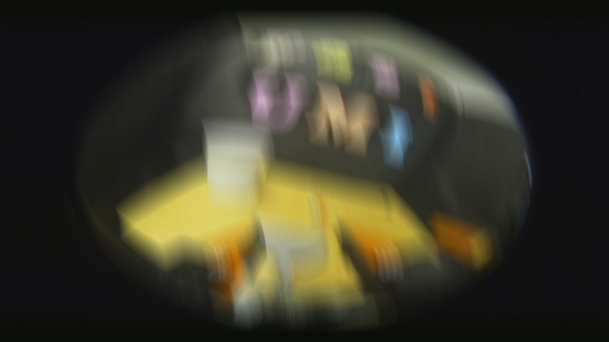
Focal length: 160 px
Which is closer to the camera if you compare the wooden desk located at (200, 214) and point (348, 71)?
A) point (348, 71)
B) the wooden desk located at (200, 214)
B
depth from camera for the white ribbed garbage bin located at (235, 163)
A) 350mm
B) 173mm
A
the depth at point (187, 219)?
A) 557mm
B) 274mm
B
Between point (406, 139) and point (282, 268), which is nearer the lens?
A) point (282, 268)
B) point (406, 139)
A
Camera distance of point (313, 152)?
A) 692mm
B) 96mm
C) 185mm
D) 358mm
A
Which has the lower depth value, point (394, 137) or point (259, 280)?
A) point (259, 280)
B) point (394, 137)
A
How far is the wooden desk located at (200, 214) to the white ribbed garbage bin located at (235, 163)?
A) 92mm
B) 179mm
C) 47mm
B
